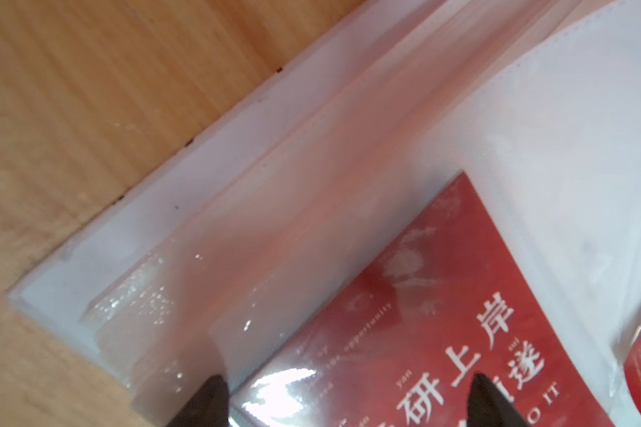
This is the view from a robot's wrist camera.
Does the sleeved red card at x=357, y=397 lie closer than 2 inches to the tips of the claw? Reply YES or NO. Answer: YES
